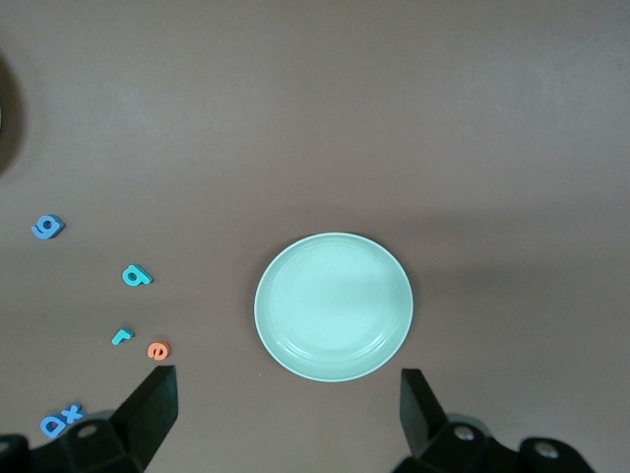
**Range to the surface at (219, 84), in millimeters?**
440 mm

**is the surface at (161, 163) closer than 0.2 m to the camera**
No

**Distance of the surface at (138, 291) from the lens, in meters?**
0.491 m

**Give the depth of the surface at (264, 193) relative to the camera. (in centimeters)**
46.8 cm

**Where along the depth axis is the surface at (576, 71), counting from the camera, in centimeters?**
44.3 cm

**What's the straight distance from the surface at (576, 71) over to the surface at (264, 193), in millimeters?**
396 mm

